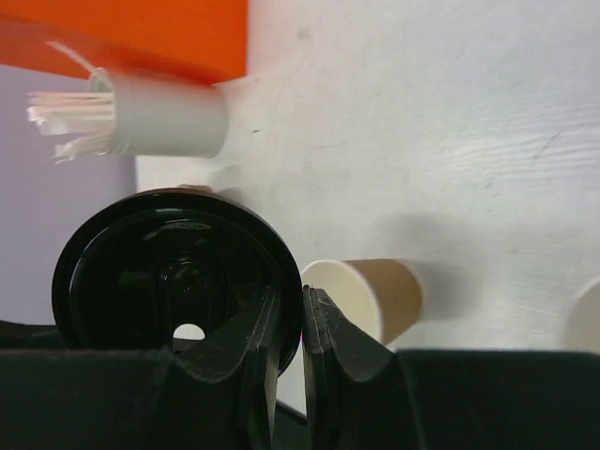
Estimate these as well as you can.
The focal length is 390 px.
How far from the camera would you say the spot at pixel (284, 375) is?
49.9 cm
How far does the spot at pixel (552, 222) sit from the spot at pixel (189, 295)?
24.8 cm
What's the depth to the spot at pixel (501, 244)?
29.5 cm
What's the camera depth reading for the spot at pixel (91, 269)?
13.9 cm
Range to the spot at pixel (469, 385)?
3.1 cm
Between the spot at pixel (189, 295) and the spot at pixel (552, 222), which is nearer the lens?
the spot at pixel (189, 295)
